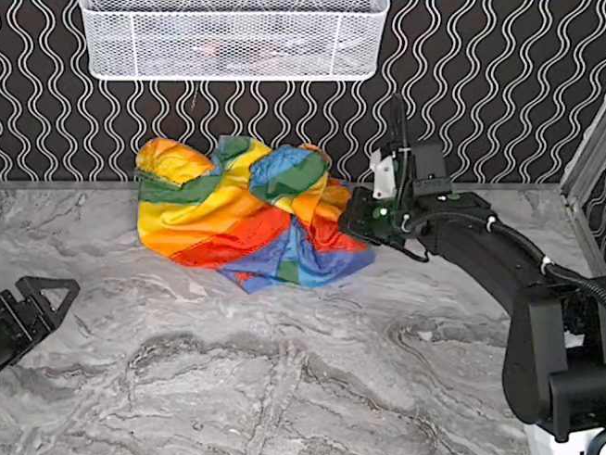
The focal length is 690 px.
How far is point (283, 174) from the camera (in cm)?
112.8
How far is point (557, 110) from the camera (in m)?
1.145
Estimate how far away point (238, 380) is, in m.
0.989
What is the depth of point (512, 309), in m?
0.623
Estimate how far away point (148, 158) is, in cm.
115.7
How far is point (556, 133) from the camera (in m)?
1.176
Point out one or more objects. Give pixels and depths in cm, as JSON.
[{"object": "white wire mesh basket", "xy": [230, 24], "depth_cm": 61.6}]
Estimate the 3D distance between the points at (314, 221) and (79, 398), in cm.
43.0
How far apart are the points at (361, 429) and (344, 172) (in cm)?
49.8
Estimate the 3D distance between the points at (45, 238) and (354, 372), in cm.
54.4
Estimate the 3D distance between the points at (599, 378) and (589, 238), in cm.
69.8
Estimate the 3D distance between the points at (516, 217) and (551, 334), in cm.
62.6
